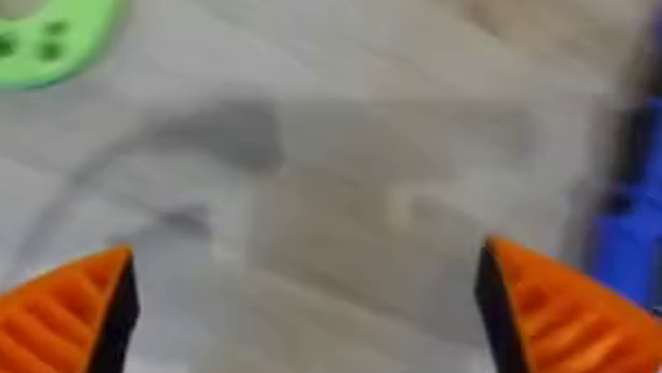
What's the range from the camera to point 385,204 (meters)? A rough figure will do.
0.37 meters.
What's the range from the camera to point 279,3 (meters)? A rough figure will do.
0.36 meters.
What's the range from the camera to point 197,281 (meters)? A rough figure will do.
0.36 meters.
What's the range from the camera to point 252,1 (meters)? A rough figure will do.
0.36 meters.
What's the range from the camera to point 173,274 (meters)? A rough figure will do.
0.36 meters.
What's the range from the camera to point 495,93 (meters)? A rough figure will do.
0.38 meters.
